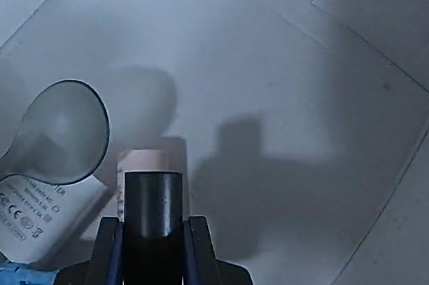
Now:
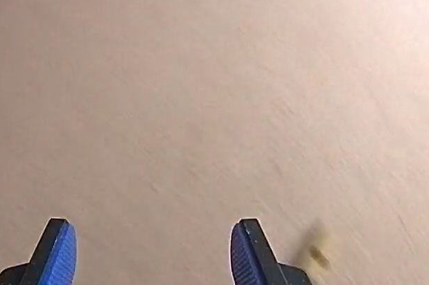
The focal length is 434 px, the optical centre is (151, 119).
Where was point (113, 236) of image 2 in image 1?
out of view
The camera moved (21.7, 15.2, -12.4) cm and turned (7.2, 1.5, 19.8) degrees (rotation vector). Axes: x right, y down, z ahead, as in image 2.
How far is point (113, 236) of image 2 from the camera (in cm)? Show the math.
Match in image 1: out of view, so can't triangulate
Depth ≈ 21.3 cm
